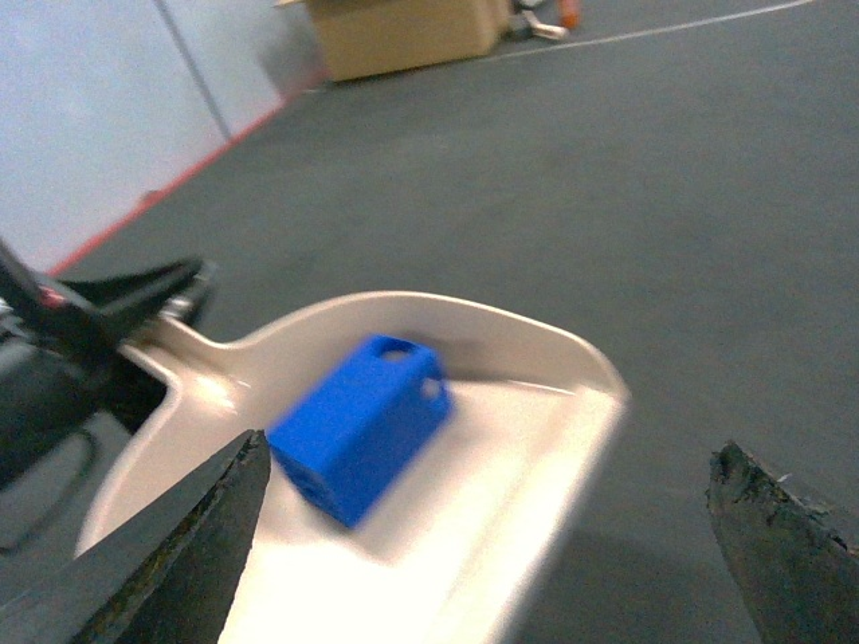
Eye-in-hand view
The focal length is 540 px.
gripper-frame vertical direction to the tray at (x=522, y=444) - Down.
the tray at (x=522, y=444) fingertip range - 0.157 m.
